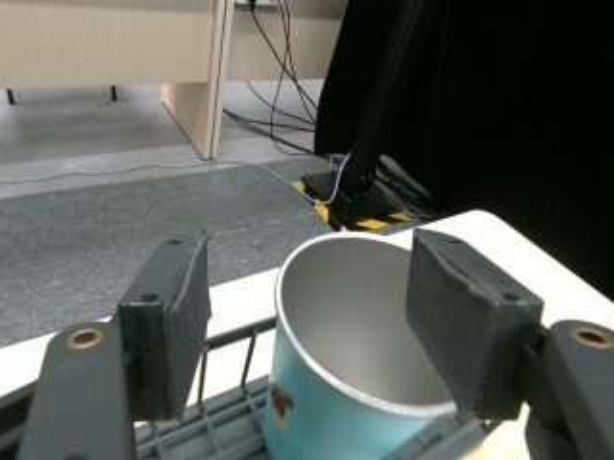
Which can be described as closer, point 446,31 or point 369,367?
point 369,367

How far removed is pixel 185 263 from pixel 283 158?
1.740m

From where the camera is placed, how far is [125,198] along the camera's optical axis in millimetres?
1380

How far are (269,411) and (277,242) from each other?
3.875 feet

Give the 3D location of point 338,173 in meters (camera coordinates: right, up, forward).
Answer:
(0.116, 0.214, 1.597)

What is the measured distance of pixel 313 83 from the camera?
83.29 inches

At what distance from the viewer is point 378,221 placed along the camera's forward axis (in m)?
1.509

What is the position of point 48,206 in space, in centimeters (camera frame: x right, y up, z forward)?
(-82.4, 7.6, 126.6)

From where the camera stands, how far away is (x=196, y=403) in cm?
23.8

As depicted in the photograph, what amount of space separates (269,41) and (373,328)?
4.775 feet

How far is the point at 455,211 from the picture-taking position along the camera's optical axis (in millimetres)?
1361

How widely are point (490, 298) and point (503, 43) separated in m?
1.234

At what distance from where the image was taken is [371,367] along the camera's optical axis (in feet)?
0.721

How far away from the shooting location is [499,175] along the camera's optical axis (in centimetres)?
120.0

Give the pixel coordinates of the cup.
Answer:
(350, 384)

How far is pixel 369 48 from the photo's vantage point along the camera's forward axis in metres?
1.334

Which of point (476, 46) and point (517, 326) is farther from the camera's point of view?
point (476, 46)
